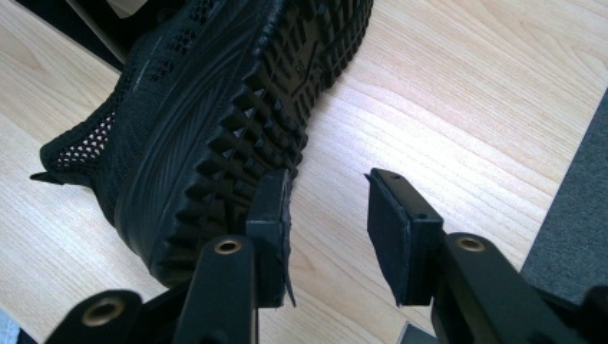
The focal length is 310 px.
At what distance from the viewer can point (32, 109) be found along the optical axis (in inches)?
8.26

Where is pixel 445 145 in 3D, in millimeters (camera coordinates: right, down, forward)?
(94, -17, 206)

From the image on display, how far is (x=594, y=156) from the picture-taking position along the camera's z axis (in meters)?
0.899

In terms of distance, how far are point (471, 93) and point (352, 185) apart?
0.108m

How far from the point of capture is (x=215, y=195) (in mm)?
120

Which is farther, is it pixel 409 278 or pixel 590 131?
pixel 590 131

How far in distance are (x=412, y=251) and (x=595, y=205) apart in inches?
43.74

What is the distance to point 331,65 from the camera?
187mm

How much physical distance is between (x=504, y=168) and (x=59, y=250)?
0.280 metres

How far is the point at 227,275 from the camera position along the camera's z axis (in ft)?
0.198

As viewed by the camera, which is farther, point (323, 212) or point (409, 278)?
point (323, 212)

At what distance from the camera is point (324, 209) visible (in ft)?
0.631

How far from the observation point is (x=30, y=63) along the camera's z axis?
0.220m

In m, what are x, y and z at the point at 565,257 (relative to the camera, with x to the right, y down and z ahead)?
(0.700, 0.229, 0.826)

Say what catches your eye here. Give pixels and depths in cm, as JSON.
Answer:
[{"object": "lugged sole", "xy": [237, 144], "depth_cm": 12.1}]

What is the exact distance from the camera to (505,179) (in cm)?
19.9

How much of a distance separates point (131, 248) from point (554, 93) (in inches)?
10.88
